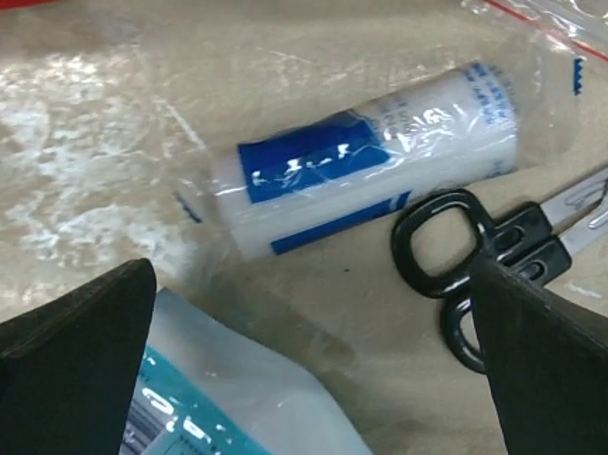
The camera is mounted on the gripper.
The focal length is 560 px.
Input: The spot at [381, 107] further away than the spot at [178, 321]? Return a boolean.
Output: False
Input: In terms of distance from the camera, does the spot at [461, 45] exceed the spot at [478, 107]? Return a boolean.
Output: True
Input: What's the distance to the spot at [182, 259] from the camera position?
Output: The distance between the lens and the spot at [182, 259] is 0.176 metres.
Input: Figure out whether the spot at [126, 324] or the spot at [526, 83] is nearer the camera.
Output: Of the spot at [526, 83] and the spot at [126, 324], the lower depth value goes to the spot at [126, 324].
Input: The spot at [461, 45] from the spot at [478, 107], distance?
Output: The distance from the spot at [461, 45] to the spot at [478, 107] is 0.035 metres.
